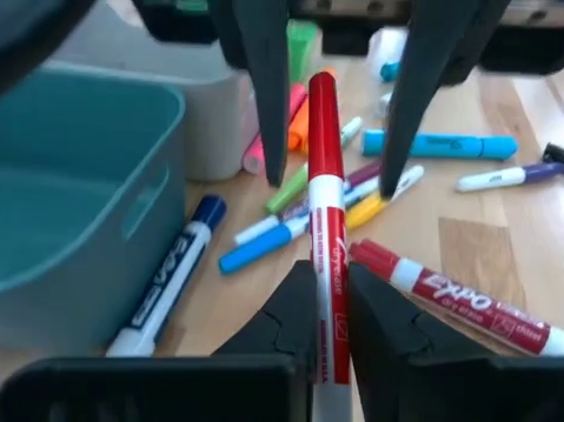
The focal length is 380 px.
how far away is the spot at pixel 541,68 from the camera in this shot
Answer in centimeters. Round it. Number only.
16
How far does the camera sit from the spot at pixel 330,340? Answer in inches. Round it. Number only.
4
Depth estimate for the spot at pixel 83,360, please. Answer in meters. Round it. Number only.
0.04
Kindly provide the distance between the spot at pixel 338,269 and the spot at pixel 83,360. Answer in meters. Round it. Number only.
0.07
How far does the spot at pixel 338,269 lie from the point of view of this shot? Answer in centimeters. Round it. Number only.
10
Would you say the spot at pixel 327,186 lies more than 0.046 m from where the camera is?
Yes
